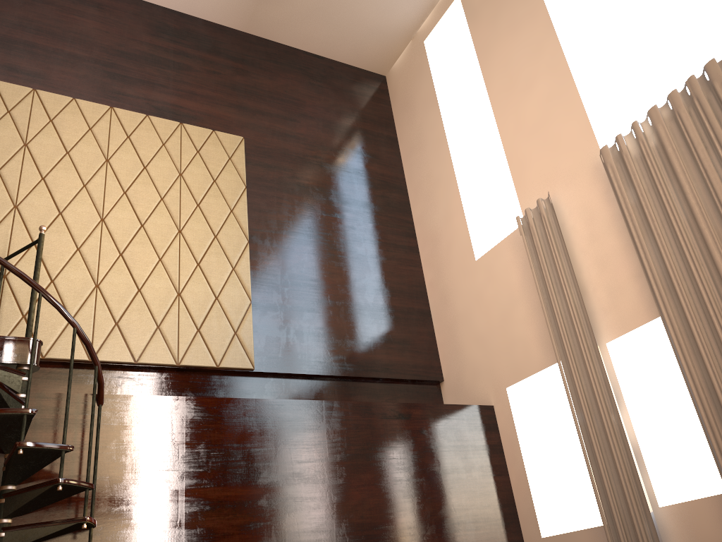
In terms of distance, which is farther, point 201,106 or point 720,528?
point 201,106

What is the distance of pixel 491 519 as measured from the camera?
4667mm

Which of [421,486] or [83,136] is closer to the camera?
[421,486]

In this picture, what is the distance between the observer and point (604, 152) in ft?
14.3

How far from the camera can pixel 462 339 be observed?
5670 mm

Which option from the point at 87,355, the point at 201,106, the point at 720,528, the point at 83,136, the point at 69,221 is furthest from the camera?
the point at 201,106

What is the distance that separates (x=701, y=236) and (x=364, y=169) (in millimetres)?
3686

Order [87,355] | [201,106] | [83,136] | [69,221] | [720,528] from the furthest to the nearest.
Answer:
[201,106], [83,136], [69,221], [87,355], [720,528]

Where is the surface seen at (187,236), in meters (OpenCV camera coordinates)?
(-1.45, -0.29, 5.23)

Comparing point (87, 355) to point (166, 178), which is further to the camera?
point (166, 178)

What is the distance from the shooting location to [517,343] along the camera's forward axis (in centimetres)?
504

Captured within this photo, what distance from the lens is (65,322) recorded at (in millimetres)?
4428

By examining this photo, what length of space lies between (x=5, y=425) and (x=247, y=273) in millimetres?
2410

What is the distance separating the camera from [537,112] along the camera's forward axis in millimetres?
5161

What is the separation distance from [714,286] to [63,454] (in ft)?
12.1

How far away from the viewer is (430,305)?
6.18 meters

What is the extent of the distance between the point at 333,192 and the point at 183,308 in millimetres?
2086

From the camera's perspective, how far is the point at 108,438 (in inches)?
145

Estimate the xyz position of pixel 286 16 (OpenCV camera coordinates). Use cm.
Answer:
(-79, -271, 668)

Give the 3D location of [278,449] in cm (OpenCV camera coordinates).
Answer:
(-55, 118, 414)

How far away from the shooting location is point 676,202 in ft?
12.7

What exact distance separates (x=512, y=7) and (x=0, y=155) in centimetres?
446

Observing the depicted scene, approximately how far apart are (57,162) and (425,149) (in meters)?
3.53
